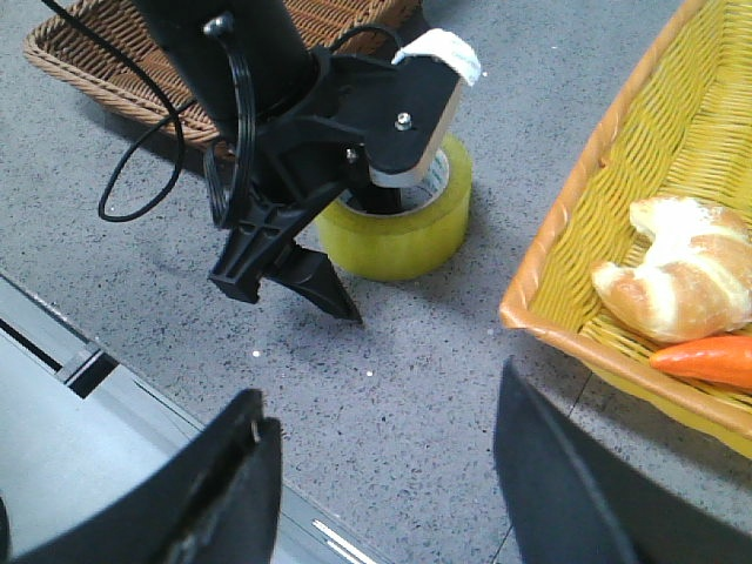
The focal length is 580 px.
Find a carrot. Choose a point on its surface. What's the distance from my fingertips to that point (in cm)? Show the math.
Where the fingertips would meet: at (387, 427), depth ≈ 11.7 cm
Carrot: at (713, 358), depth ≈ 29.9 cm
Forward = object depth − fingertip depth = 29.9 − 11.7 = 18.2 cm
Right of the fingertips ≈ 17.2 cm
Down from the fingertips ≈ 1.4 cm
Total distance = √(forward² + right² + down²) = √(18.2² + 17.2² + 1.4²) = 25.1 cm
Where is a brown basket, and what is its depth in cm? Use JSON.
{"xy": [59, 49], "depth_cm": 49.1}
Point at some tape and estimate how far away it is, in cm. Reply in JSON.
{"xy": [403, 246], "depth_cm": 36.2}
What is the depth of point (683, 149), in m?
0.427
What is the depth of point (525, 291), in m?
0.293
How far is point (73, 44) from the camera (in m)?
0.500
